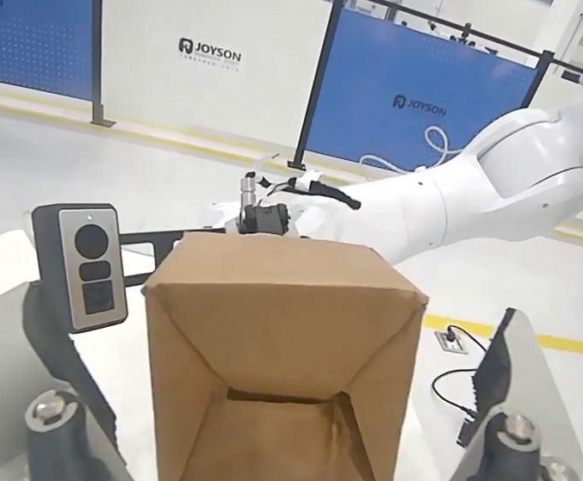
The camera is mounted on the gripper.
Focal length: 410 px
Operator: How far does the camera sit from the surface at column 537, row 463? A rough figure will do.
Robot: Approx. 71 millimeters.
Operator: For the surface at column 573, row 183 and the carton at pixel column 280, row 382, which is farther from the camera?
Robot: The surface at column 573, row 183.
Operator: Range to the surface at column 102, row 189? A rough figure will do.
Robot: Approx. 2091 millimeters.
Operator: Depth reading at the surface at column 50, row 185? A rough figure will do.
Robot: Approx. 2003 millimeters.
Operator: Depth-wise, how much farther is the surface at column 400, row 18 than the surface at column 238, row 430? A rough figure will do.
Robot: Approx. 2910 millimeters.
